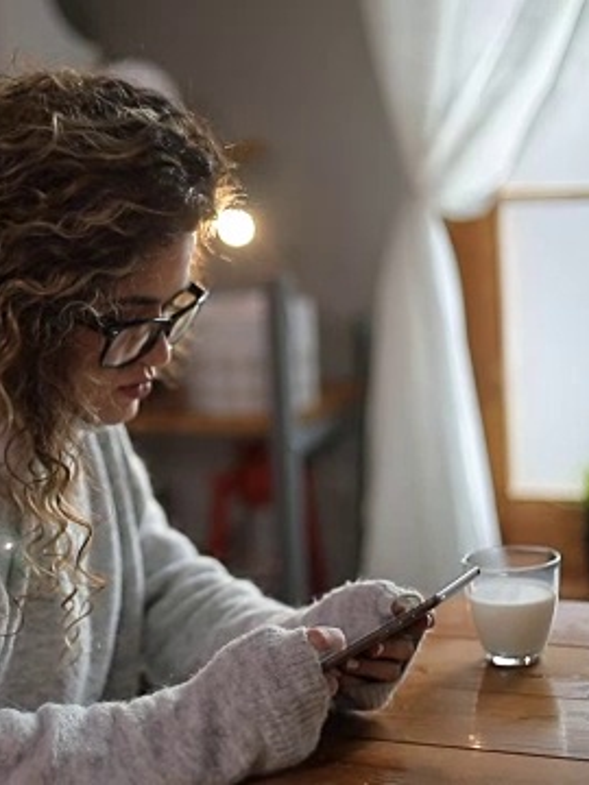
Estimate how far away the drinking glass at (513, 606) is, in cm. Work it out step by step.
Opposite edges: (513, 545), (513, 667)
True span ≈ 11.0 cm
Span in the image = 667 − 545 = 122 px
Focal length ≈ 1870 px
Depth = focal length × true span / span in the image = 1870 × 11.0 / 122 = 168.6 cm
